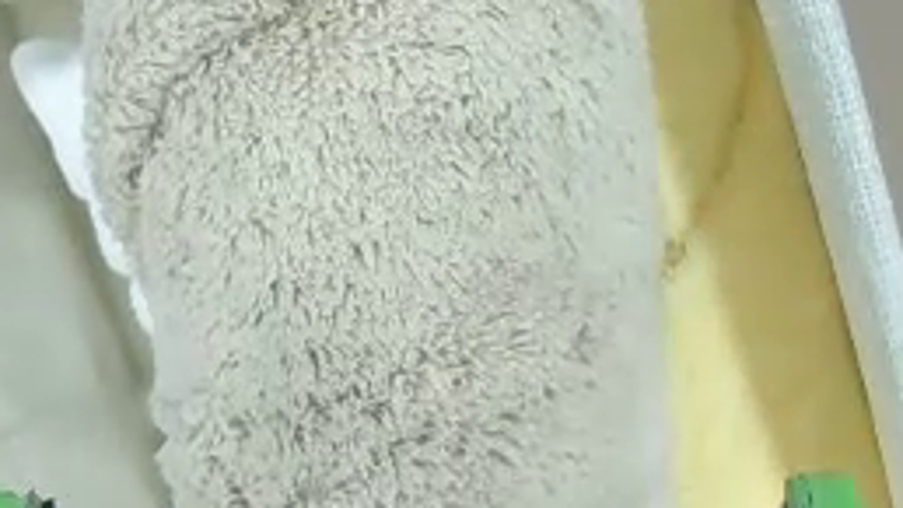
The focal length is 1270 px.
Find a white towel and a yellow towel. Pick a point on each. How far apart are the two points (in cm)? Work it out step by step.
White towel: at (372, 106), depth: about 18.0 cm
Yellow towel: at (768, 397), depth: about 24.0 cm
Offset across the image: about 9.3 cm
Depth offset = 24.0 - 18.0 = 6.0 cm
Total distance = sqrt(offset across the image^2 + depth offset^2) = sqrt(9.3^2 + 6.0^2) = 11.1 cm
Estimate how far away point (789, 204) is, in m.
0.24
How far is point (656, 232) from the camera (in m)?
0.19
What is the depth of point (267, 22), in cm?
18.4
